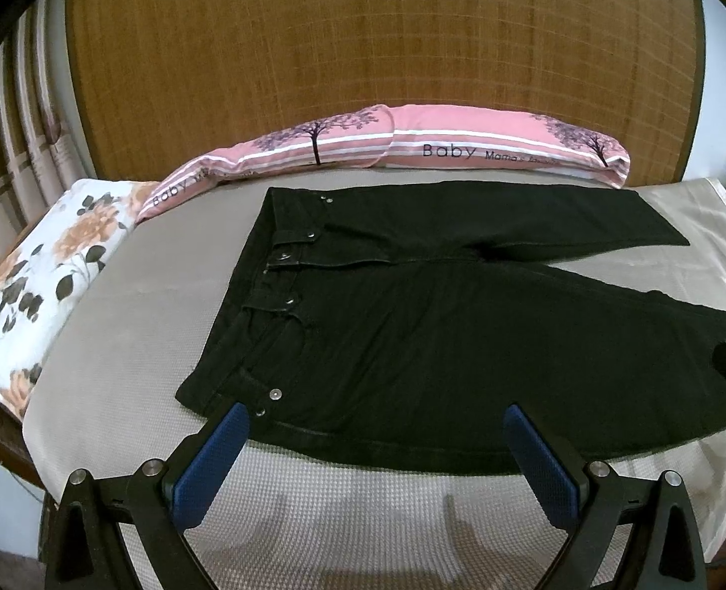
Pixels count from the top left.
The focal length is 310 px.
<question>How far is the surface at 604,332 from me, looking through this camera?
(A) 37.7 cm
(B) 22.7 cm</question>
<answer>(B) 22.7 cm</answer>
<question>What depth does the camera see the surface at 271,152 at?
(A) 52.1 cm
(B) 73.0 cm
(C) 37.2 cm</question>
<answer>(A) 52.1 cm</answer>
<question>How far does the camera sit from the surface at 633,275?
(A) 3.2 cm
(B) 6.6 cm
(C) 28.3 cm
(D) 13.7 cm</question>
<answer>(C) 28.3 cm</answer>
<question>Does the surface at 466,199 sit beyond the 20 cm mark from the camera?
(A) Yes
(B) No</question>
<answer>(A) Yes</answer>
